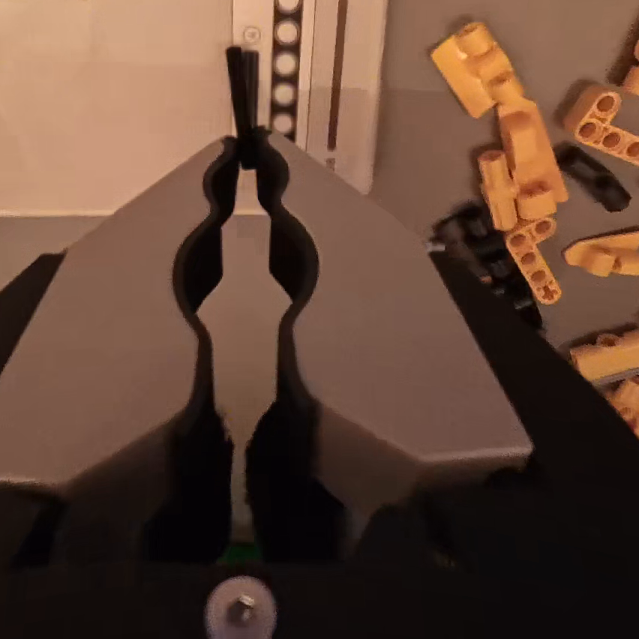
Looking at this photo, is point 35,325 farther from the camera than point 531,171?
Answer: no
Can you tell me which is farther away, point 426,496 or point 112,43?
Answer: point 112,43
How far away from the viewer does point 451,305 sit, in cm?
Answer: ~9.0 centimeters
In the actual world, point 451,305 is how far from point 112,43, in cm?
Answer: ~11.2 centimeters
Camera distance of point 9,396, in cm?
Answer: ~7.2 centimeters
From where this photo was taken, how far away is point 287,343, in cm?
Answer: ~8.3 centimeters
